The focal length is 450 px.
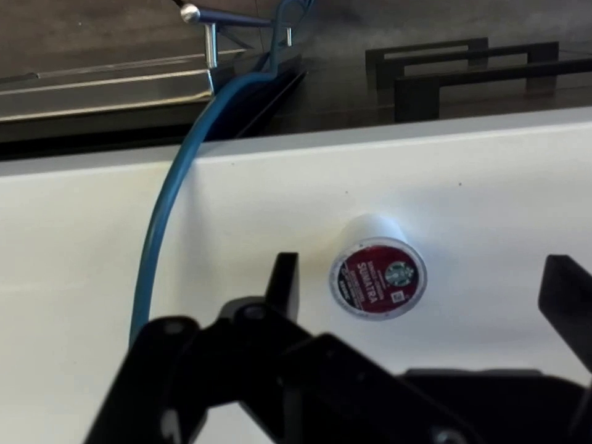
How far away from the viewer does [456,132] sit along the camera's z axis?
0.796ft

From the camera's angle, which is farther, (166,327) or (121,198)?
(121,198)

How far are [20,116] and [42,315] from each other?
0.436 ft

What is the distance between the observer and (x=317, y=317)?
29.4cm

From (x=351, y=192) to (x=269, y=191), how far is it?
47mm

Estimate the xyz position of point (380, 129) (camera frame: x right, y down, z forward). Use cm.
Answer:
(5.0, -5.5, 26.5)

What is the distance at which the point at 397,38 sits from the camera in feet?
3.417

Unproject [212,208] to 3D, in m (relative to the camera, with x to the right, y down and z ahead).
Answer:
(-0.048, -0.008, 0.270)

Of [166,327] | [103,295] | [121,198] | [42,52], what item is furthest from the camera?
[42,52]

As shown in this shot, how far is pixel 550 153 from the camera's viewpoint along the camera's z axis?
238mm

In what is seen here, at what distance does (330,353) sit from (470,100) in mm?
315

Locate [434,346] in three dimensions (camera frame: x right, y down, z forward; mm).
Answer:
(92, 83, 294)

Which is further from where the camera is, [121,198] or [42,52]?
[42,52]

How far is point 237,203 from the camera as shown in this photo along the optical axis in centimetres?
26.7

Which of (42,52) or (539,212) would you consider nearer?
(539,212)

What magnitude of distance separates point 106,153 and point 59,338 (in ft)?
0.429

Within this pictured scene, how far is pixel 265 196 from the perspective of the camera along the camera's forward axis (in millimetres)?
264

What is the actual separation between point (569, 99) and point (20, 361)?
45.0 cm

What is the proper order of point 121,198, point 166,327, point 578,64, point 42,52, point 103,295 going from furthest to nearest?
point 42,52 → point 578,64 → point 103,295 → point 121,198 → point 166,327

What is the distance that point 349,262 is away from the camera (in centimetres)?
22.5

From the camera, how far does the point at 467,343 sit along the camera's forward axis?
0.291 metres

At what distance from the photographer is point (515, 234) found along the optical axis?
0.258 m

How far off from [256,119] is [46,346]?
24.2 cm
